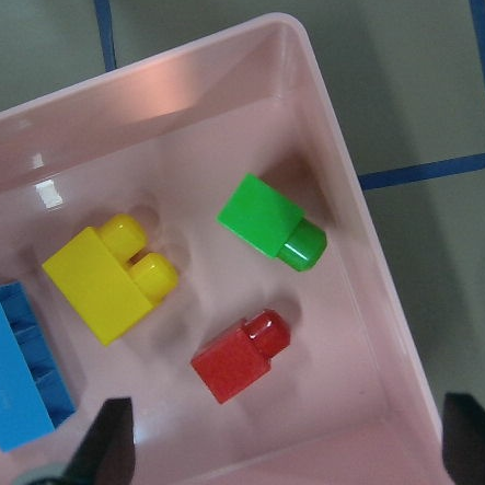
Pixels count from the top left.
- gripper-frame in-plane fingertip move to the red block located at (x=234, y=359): 20 millimetres left; 38 millimetres down
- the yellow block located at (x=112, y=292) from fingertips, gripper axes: 92 millimetres left, 1 millimetre up, 140 millimetres forward
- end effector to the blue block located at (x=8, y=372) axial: 138 millimetres
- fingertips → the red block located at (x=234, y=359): 142 millimetres
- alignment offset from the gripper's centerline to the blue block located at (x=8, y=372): 155 millimetres left; 48 millimetres down
